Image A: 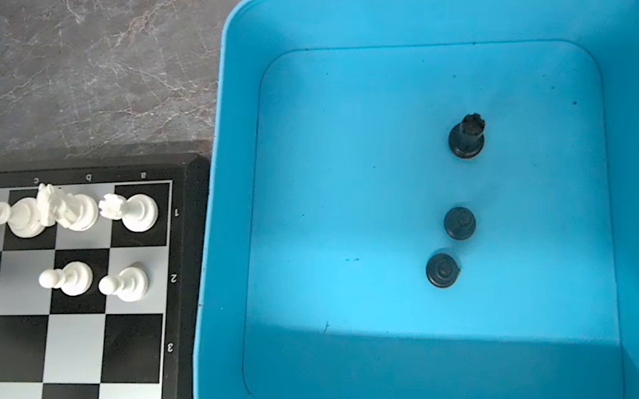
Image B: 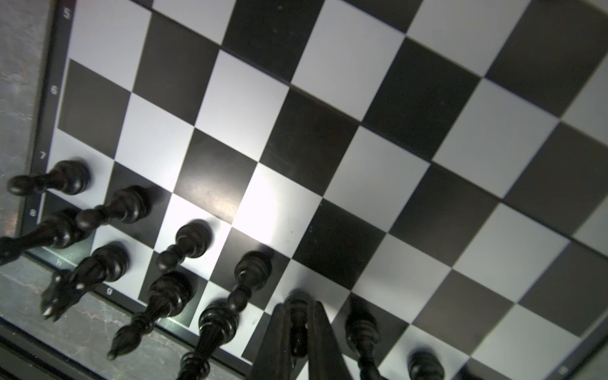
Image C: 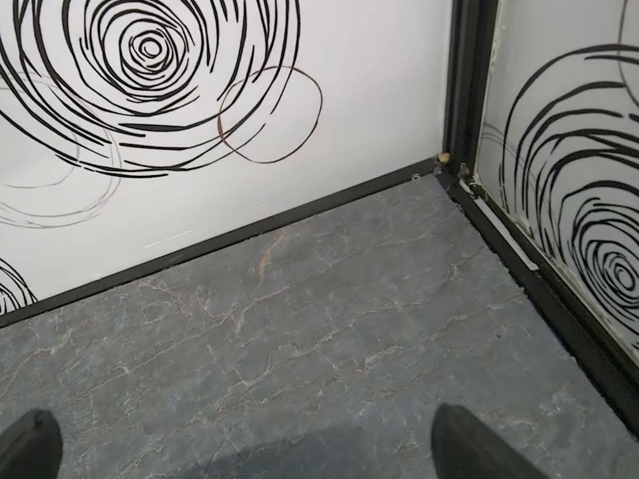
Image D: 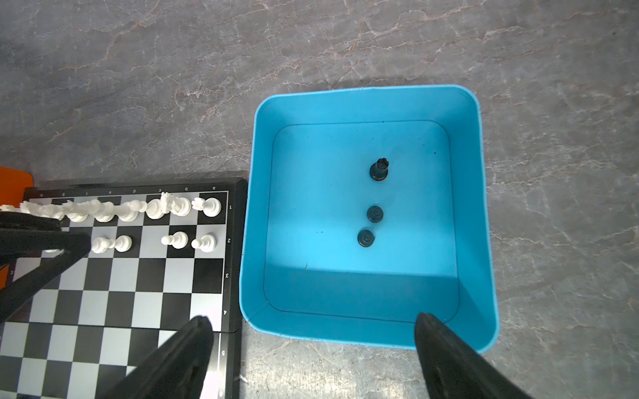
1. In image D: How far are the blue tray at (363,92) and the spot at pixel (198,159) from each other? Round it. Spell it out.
Twenty centimetres.
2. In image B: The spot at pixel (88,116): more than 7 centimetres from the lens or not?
Yes.
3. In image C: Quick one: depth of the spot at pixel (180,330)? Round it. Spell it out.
Forty-three centimetres.
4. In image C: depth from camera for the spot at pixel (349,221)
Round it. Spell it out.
Forty-eight centimetres.
